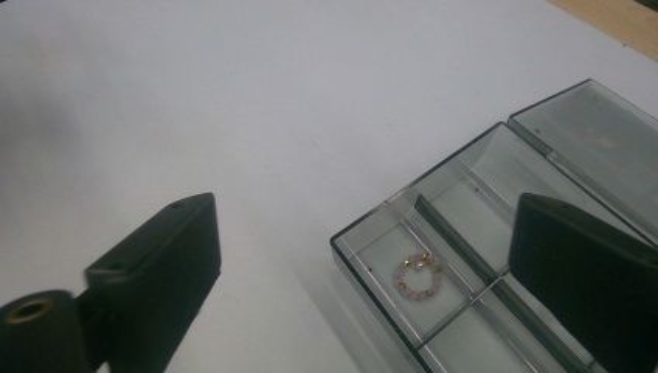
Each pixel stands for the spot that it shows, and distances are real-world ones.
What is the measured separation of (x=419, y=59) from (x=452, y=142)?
0.088 metres

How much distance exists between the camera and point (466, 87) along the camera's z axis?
268 millimetres

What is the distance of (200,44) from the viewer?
30.6cm

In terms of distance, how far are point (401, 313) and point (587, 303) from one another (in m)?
0.126

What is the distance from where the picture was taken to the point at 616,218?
16.6cm

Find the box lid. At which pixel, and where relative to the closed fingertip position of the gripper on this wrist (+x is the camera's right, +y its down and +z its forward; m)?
[596, 135], offset (0.182, -0.042, 0.126)

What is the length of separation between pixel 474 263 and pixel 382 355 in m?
0.072

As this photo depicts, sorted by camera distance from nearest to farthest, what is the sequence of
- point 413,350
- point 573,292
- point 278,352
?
1. point 573,292
2. point 413,350
3. point 278,352

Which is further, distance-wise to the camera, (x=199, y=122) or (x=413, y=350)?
(x=199, y=122)

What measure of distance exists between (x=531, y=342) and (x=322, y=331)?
4.29 inches

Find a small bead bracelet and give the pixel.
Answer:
(419, 275)

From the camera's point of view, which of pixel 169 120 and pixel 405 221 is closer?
pixel 405 221

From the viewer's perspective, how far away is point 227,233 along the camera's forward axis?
0.703 ft

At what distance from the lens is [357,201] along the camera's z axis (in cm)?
22.3

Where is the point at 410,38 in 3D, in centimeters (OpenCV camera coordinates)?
(7.3, -13.2, 30.0)

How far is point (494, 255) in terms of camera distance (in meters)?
0.199

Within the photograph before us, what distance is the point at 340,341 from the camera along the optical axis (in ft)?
0.597

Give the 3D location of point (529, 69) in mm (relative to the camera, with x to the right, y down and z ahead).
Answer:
(165, -96, 275)

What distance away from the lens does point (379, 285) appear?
194 mm
